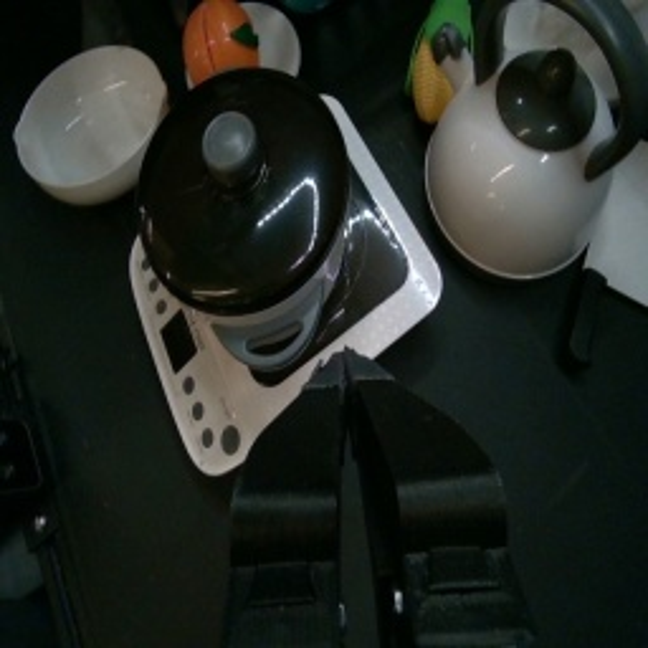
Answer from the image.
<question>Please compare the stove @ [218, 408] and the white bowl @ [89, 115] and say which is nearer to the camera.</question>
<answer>stove</answer>
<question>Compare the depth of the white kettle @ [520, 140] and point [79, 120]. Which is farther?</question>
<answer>point [79, 120]</answer>
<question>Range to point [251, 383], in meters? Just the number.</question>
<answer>0.249</answer>
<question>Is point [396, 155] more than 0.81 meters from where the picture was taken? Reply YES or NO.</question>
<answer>NO</answer>
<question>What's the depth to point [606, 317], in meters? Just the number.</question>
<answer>0.268</answer>
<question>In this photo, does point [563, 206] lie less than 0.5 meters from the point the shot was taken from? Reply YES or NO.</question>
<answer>YES</answer>
